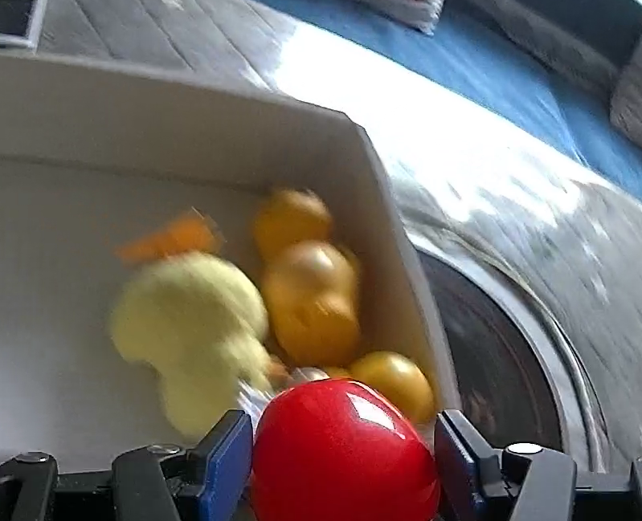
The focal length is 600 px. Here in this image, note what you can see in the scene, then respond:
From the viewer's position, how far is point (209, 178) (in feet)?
1.122

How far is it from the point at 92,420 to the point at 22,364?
40mm

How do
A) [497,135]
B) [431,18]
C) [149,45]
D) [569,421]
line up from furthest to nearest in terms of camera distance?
1. [431,18]
2. [497,135]
3. [149,45]
4. [569,421]

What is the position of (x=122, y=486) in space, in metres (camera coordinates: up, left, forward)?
(-0.035, 0.031, 0.086)

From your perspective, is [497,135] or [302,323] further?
[497,135]

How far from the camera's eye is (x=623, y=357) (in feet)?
1.450

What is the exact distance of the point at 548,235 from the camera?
494mm

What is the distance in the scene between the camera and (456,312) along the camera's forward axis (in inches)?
15.27

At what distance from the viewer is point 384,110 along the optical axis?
495 mm

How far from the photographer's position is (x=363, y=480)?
13.7cm

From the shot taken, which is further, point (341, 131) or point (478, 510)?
point (341, 131)

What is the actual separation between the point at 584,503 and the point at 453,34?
5.318 feet

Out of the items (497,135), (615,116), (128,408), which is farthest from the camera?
(615,116)

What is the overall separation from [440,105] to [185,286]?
1.265 feet

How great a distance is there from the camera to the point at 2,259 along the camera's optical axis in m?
0.258

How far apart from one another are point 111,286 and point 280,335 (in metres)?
0.087

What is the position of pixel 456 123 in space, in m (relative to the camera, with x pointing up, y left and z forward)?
(0.128, -0.125, 0.538)

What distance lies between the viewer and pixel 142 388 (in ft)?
0.838

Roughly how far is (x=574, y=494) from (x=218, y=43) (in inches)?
17.30

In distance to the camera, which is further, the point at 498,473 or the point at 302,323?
the point at 302,323

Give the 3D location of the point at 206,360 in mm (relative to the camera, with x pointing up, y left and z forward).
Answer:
(-39, 45, 228)

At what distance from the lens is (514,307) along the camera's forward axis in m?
0.418

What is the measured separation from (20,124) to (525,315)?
1.161 feet
